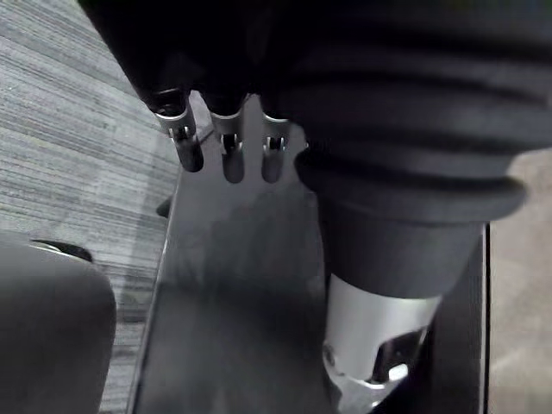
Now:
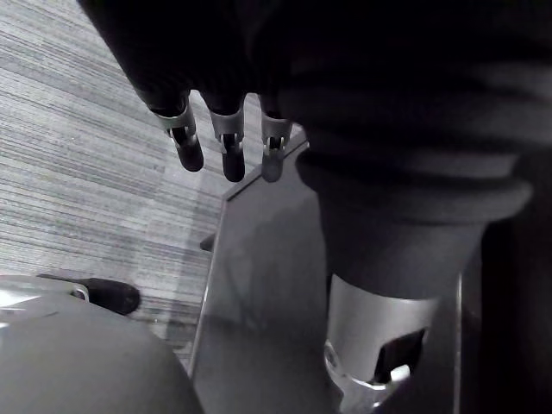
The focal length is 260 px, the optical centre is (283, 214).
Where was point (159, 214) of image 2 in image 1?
[111, 176]
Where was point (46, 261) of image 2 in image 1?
out of view
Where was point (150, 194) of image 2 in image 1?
[100, 154]
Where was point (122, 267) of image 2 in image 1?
[70, 230]
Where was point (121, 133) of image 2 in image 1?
[65, 86]
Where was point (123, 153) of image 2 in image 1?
[69, 108]
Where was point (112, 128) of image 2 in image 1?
[55, 80]
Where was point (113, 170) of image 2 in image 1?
[57, 126]
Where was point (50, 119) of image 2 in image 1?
out of view
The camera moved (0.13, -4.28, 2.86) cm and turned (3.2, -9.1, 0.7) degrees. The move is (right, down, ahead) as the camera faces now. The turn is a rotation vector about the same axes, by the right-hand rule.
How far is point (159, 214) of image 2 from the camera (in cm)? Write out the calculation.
Same point in image 1: (111, 176)
Lens distortion: small
Without the rotation = (111, 176) rotated by (-3.2, 9.1, -0.7) degrees = (166, 195)
Parallax in y = 195 - 214 = -19 px
Pixels from centre = 195 - 214 = -19 px
Depth = (focal length · move down - pixels from centre · move ahead) / parallax = (260 · (-4.28) - (-19) · 2.86) / (-19) = (-1112.8 - (-54.34)) / (-19) = -1058.46 / (-19) = 55.7 cm
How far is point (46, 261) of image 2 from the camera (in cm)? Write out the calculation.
Same point in image 1: out of view, so can't triangulate
Depth by eye ≈ 46.7 cm
